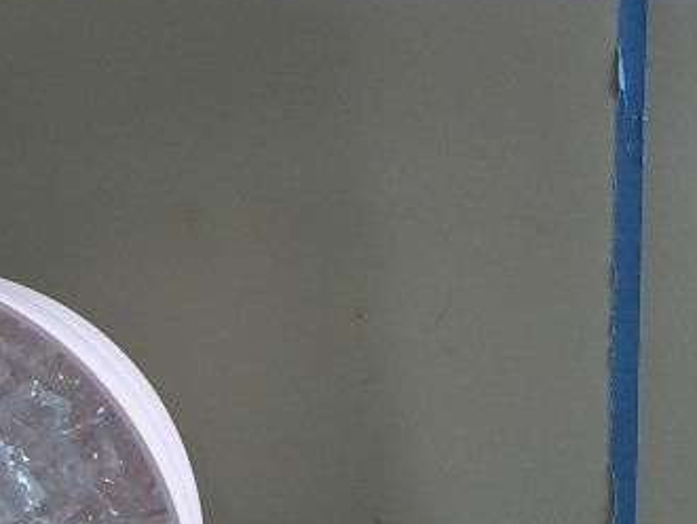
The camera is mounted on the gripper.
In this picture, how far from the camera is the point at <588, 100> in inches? 13.6 inches
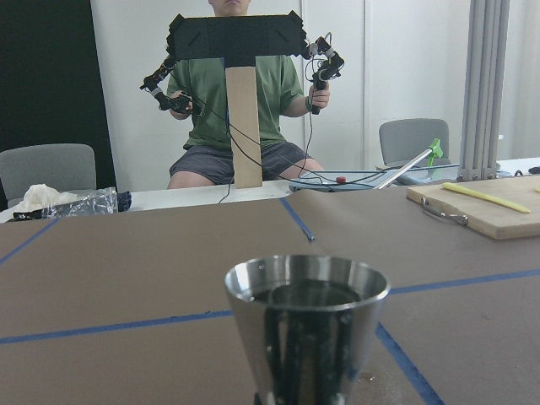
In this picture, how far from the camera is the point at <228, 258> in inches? 18.6 inches
